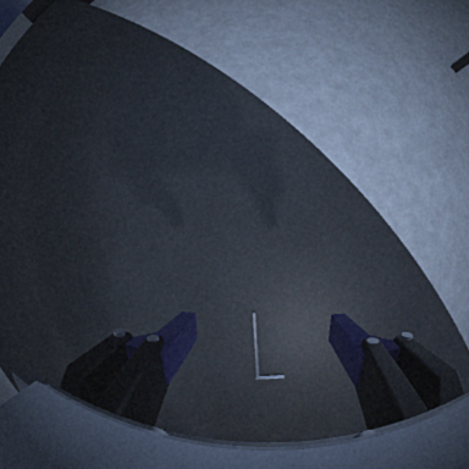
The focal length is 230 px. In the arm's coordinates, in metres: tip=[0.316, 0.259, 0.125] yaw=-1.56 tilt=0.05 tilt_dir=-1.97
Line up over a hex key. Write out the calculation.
Hex key: pixel (257, 354)
Where the gripper would land: (258, 283)
Error right in the picture ~ -0.002 m
Error up in the picture ~ -0.071 m
Picture right, in the arm's axes = (cos(yaw), sin(yaw)) = (cos(-1.56), sin(-1.56)) = (0.011, -1.000)
Picture up, in the arm's axes = (-sin(yaw), cos(yaw)) = (1.000, 0.011)
Move = error right * picture right + error up * picture up = -0.002 * (0.011, -1.000) + (-0.071) * (1.000, 0.011) = (-0.071, 0.001) m
New position = tip + move = (0.316, 0.259) + (-0.071, 0.001) = (0.245, 0.260) m
Length of the move = sqrt((-0.071)**2 + 0.001**2) = 0.071 m
Lined up before the move (within 0.02 m)? 0.071 >= 0.02, so no
